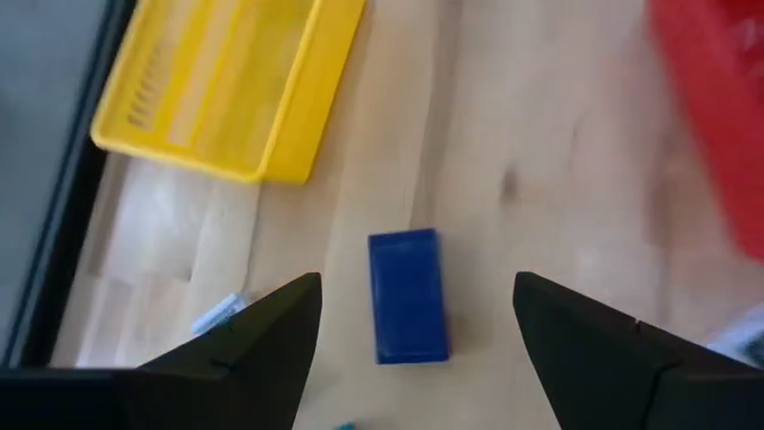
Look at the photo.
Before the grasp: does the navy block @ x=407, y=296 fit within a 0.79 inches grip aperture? No.
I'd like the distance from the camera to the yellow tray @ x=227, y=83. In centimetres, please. Approximately 24.3 centimetres.
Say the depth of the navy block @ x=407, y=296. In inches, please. Approximately 6.8 inches.
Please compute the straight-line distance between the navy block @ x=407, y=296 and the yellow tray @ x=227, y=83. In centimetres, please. Approximately 17.7 centimetres.
